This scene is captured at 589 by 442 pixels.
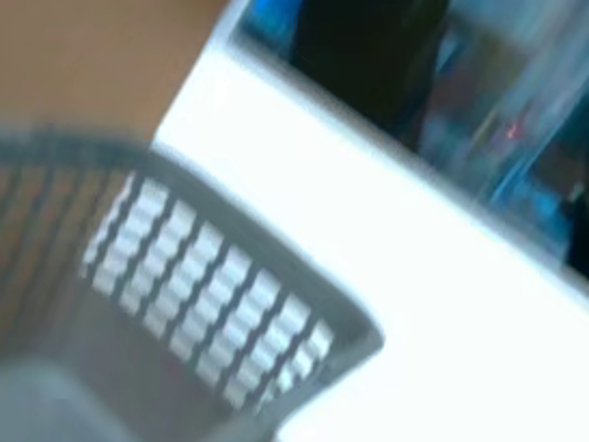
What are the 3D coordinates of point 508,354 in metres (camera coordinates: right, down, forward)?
(0.235, 0.147, 0.766)

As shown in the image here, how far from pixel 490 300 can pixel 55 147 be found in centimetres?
48.8

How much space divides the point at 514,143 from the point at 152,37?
0.42 m

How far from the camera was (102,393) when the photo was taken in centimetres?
67.5

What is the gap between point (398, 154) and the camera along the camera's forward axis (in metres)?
0.84

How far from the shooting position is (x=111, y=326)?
672 mm

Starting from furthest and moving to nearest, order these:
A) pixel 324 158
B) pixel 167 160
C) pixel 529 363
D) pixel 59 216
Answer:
pixel 324 158 > pixel 529 363 > pixel 167 160 > pixel 59 216

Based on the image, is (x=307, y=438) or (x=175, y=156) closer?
(x=175, y=156)

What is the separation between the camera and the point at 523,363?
0.76 metres

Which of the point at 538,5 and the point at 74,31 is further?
the point at 538,5

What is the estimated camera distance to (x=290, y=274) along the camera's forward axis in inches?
24.03

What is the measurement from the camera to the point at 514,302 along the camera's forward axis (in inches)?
30.15

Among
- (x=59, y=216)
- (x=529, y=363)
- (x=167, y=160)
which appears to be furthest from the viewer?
(x=529, y=363)

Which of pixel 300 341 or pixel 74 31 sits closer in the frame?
pixel 300 341

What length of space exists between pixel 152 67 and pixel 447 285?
42.3cm

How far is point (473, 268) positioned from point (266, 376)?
0.29m

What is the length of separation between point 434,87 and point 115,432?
1.687 feet

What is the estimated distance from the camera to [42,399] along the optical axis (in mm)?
652

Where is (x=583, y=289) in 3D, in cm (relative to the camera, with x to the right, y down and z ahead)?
(31.7, 7.6, 76.1)

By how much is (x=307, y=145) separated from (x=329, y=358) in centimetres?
38.2

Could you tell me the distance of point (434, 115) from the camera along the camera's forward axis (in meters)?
0.82

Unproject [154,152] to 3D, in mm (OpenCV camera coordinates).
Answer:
(-127, -63, 641)

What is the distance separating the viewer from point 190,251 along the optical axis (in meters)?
0.65
